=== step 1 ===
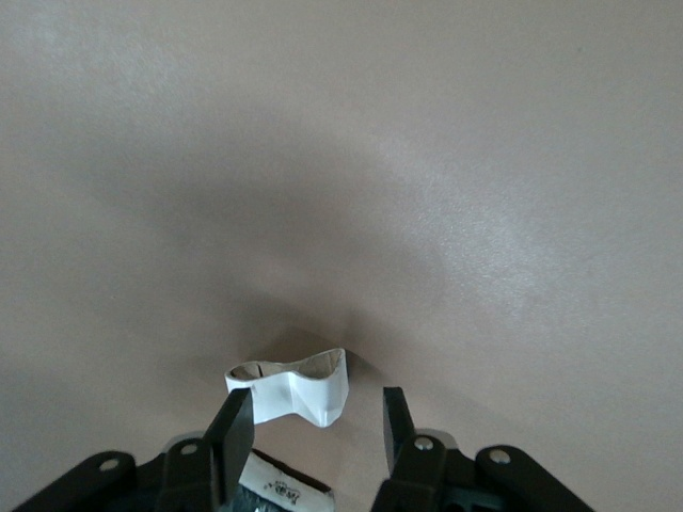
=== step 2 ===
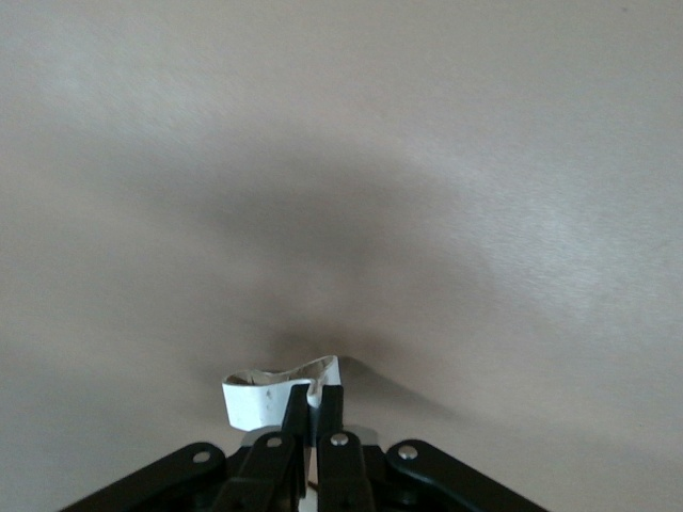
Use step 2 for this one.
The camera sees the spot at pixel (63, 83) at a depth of 19.0cm.
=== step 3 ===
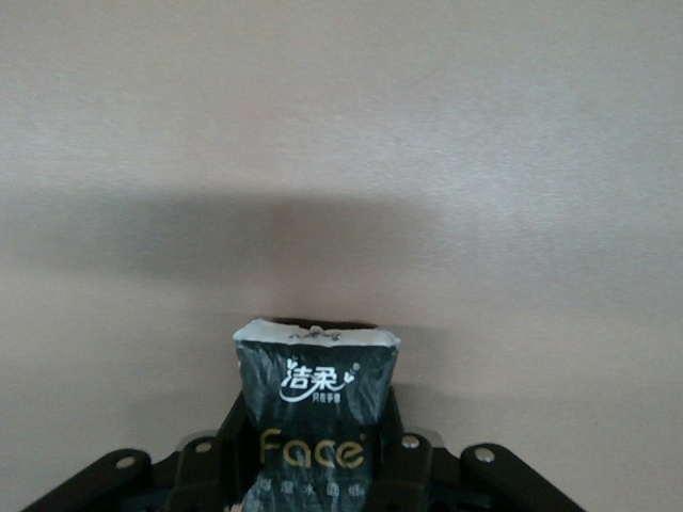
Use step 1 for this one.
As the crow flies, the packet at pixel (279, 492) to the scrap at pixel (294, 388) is 5.2cm.
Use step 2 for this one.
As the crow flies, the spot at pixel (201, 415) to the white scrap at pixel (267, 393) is 5.5cm.
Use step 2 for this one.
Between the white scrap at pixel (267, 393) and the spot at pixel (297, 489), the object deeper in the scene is the white scrap at pixel (267, 393).
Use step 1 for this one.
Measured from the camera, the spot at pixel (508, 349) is 18.6cm away.
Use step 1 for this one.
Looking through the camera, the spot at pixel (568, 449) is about 18.9cm away.
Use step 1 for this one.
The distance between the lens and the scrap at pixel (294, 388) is 16.8cm.
